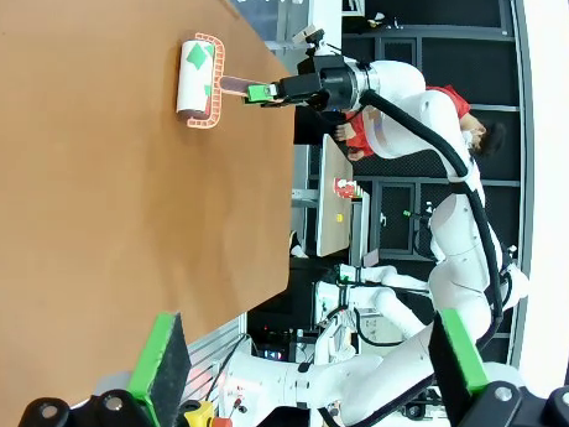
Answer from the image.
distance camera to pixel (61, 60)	36.8 centimetres
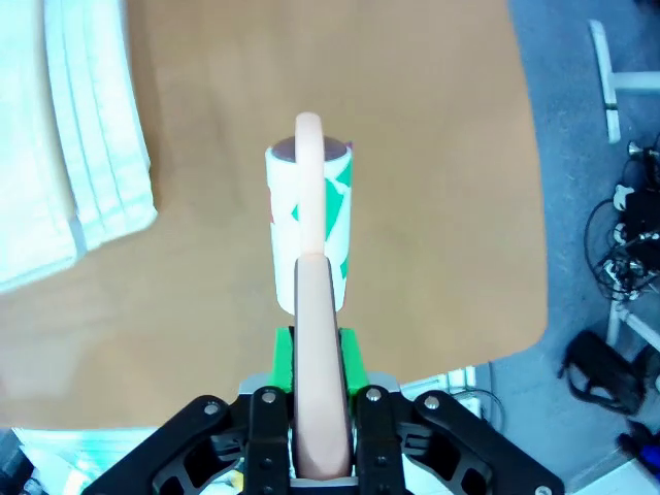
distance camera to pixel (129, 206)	33.6 centimetres
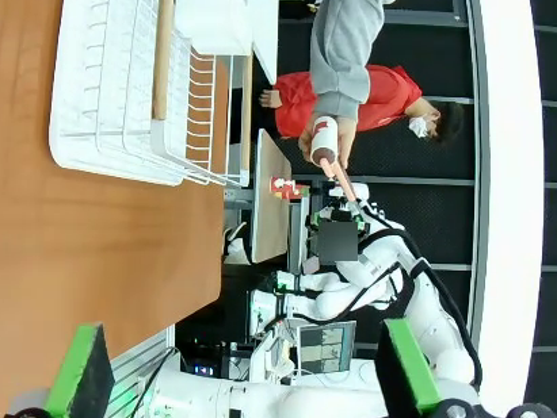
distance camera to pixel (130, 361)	81.1 centimetres
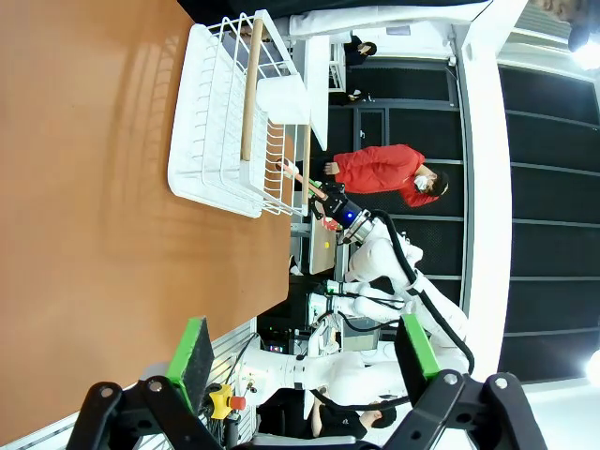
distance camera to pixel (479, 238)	268.6 centimetres
